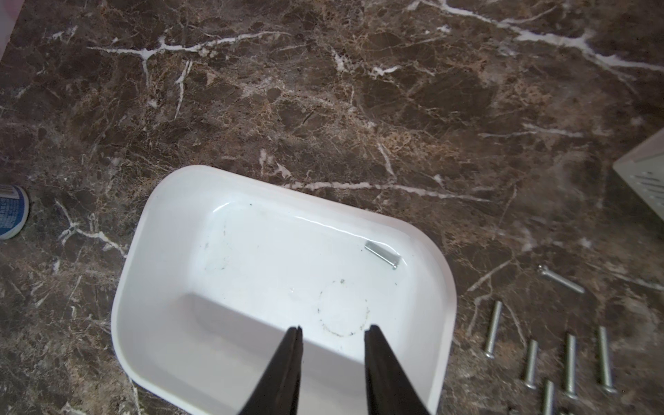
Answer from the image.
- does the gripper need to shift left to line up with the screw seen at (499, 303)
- no
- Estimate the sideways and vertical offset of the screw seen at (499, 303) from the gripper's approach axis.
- 141 mm to the right, 65 mm down
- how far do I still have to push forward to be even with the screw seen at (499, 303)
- approximately 80 mm
